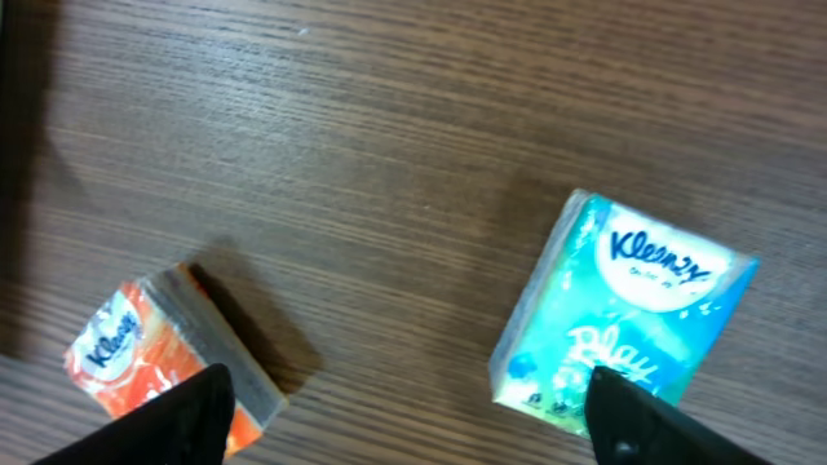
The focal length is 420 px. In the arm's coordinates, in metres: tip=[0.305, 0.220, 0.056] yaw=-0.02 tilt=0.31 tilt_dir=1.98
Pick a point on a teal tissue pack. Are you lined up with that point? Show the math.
Teal tissue pack: pixel (636, 288)
Spot straight below the gripper: (432, 296)
Offset right in the picture ≈ 0.062 m
Offset up in the picture ≈ 0.014 m
Picture right, in the arm's axes = (cos(yaw), sin(yaw)) = (cos(-0.02), sin(-0.02)) = (1.000, -0.020)
Picture up, in the arm's axes = (-sin(yaw), cos(yaw)) = (0.020, 1.000)
Move = offset right × picture right + offset up × picture up = 0.062 × (1.000, -0.020) + 0.014 × (0.020, 1.000) = (0.062, 0.013) m
Target = tip + move = (0.305, 0.220) + (0.062, 0.013) = (0.367, 0.233) m
Distance to move = √(0.062² + 0.013²) = 0.063 m
Lined up (within 0.02 m)? 0.063 ≥ 0.02, so no
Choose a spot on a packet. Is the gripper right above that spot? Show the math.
Packet: pixel (157, 335)
Spot straight below the gripper: (432, 296)
Offset right in the picture ≈ -0.097 m
Offset up in the picture ≈ -0.011 m
Picture right, in the arm's axes = (cos(yaw), sin(yaw)) = (cos(-0.02), sin(-0.02)) = (1.000, -0.020)
Picture up, in the arm's axes = (-sin(yaw), cos(yaw)) = (0.020, 1.000)
Move = offset right × picture right + offset up × picture up = -0.097 × (1.000, -0.020) + (-0.011) × (0.020, 1.000) = (-0.097, -0.009) m
Target = tip + move = (0.305, 0.220) + (-0.097, -0.009) = (0.208, 0.211) m
Distance to move = √((-0.097)² + (-0.009)²) = 0.097 m
Lined up (within 0.02 m)? 0.097 ≥ 0.02, so no
